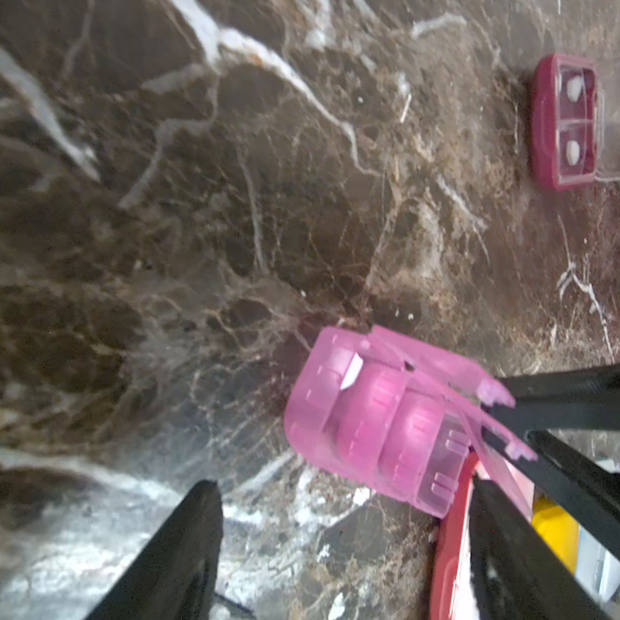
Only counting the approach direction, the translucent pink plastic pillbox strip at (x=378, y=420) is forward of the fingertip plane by 3 cm.
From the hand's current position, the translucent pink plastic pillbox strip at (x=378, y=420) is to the right.
